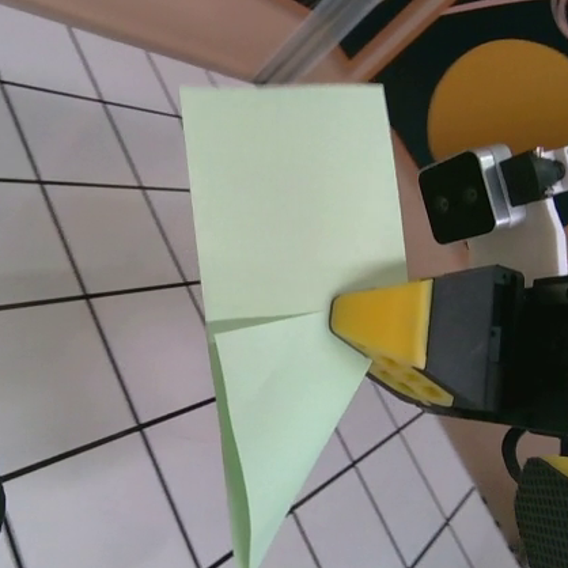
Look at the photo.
does the white tile near x=98, y=537 fall within 500 mm of gripper tips
Yes or no?
Answer: yes
Where does the pale mint-green creased paper plane near x=298, y=224 sit, left or right, with respect to the gripper?
Answer: Looks like right.
